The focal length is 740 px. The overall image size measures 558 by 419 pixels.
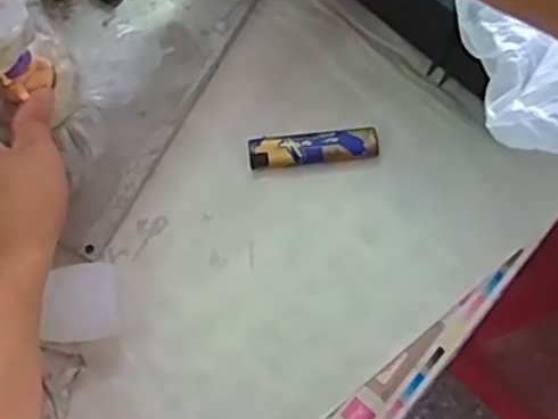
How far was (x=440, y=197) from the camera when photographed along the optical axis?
469 mm

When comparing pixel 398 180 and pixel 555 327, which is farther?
pixel 555 327

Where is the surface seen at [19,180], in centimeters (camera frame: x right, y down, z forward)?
(-13.6, -1.5, 37.8)

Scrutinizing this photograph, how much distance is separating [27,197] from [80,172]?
75 mm

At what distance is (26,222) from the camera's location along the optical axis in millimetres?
373

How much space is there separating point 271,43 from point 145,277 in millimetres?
179

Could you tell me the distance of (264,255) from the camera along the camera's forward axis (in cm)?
45.5

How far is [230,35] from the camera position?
0.494 m

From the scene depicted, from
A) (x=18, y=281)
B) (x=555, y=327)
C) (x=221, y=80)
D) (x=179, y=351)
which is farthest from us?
(x=555, y=327)

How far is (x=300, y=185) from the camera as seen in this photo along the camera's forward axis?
0.468m

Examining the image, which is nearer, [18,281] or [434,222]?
[18,281]

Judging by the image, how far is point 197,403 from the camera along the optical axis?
42.7 centimetres

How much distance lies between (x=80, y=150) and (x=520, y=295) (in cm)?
83.8

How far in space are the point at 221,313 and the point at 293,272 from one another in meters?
0.050

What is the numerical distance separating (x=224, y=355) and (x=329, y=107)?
0.564 ft

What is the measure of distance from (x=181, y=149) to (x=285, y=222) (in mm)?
82

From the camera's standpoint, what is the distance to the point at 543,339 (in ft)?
3.655

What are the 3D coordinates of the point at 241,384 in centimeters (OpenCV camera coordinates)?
(-2.2, 10.2, 43.1)

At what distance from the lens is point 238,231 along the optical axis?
1.507 feet

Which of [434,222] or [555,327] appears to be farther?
[555,327]

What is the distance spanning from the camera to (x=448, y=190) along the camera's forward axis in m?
0.470

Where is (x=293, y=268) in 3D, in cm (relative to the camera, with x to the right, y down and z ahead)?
(0.8, 3.6, 45.3)

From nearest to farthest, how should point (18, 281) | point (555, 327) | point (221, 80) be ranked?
1. point (18, 281)
2. point (221, 80)
3. point (555, 327)
